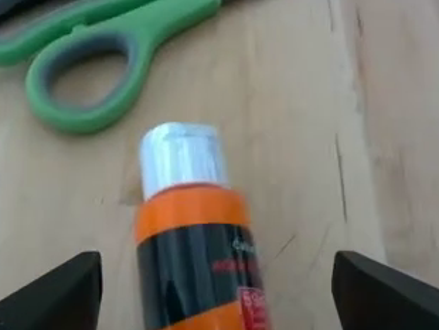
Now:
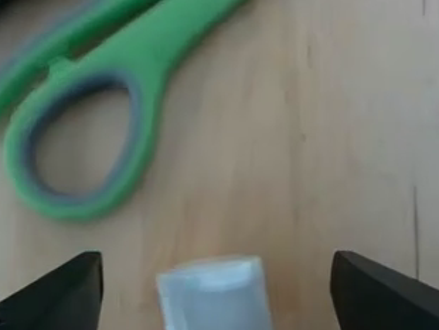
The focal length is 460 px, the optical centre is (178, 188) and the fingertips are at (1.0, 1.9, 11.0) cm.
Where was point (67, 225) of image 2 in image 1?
[65, 138]
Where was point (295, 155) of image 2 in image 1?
[246, 106]
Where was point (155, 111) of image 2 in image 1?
[144, 63]
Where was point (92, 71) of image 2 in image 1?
[103, 31]
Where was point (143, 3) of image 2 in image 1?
[144, 0]
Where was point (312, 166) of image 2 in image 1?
[260, 113]
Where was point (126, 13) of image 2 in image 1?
[131, 4]
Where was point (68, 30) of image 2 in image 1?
[89, 6]
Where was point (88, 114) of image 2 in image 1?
[94, 66]
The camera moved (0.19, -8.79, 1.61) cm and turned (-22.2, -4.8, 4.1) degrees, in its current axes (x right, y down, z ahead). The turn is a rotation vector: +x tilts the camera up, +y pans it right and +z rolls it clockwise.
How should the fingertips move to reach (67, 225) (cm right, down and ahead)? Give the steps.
Match in image 1: (65, 138)
Lens distortion: small
Corrected for the turn = (65, 138) rotated by (22.2, 4.8, -4.1) degrees = (84, -49)
Disparity in y = -49 − 225 = -274 px
Pixels from centre = -49 − 188 = -237 px
Depth = (focal length × move down − pixels from centre × move ahead) ÷ disparity = (460 × (-8.79) − (-237) × 1.61) ÷ (-274) = (-4043.4 − (-381.57)) ÷ (-274) = -3661.83 ÷ (-274) = 13.4 cm
Right of the camera = (x − centre x) × depth ÷ focal length = (67 − 178) × 13.4 ÷ 460 = -3.2 cm
Down from the camera = (y − centre y) × depth ÷ focal length = (225 − 188) × 13.4 ÷ 460 = 1.1 cm
Offset = (right, down, depth) − fingertips = (-3.2, 1.1, 13.4) − (1.0, 1.9, 11.0) = (-4.2, -0.8, 2.4) cm
Between the fingers? no
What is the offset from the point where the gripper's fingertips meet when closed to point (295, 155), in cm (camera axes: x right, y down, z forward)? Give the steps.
Match in image 1: (246, 106)
Lens distortion: small
Corrected for the turn = (246, 106) rotated by (22.2, 4.8, -4.1) degrees = (287, -114)
Disparity in y = -114 − 155 = -269 px
Pixels from centre = -114 − 188 = -302 px
Depth = (focal length × move down − pixels from centre × move ahead) ÷ disparity = (460 × (-8.79) − (-302) × 1.61) ÷ (-269) = (-4043.4 − (-486.22)) ÷ (-269) = -3557.18 ÷ (-269) = 13.2 cm
Right of the camera = (x − centre x) × depth ÷ focal length = (295 − 178) × 13.2 ÷ 460 = 3.4 cm
Down from the camera = (y − centre y) × depth ÷ focal length = (155 − 188) × 13.2 ÷ 460 = -0.9 cm
Offset = (right, down, depth) − fingertips = (3.4, -0.9, 13.2) − (1.0, 1.9, 11.0) = (2.4, -2.8, 2.2) cm
Between the fingers? no
